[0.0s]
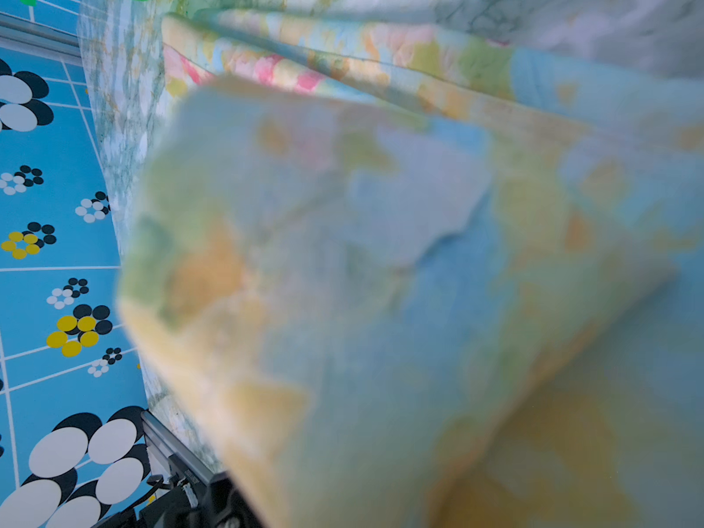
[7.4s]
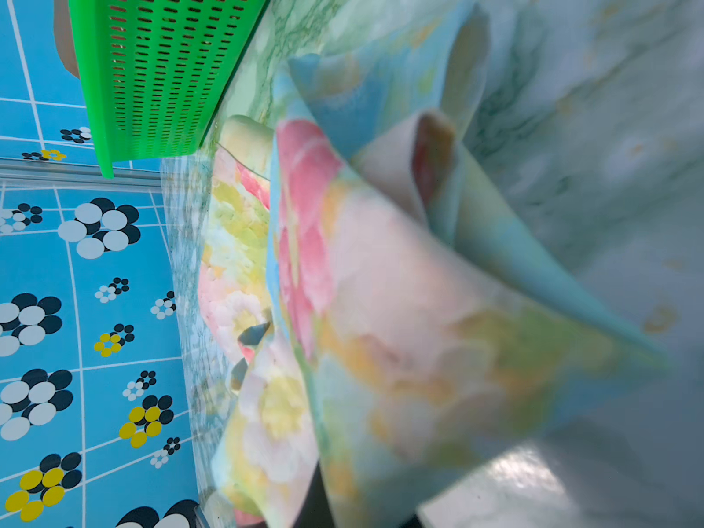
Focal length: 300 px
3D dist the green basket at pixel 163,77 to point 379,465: 282 millimeters
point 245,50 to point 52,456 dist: 756 millimeters
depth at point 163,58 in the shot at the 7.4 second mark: 205 millimeters
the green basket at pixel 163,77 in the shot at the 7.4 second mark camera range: 223 millimeters
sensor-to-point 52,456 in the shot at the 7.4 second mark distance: 547 millimeters
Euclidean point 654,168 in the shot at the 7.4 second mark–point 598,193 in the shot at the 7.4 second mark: 10 millimeters
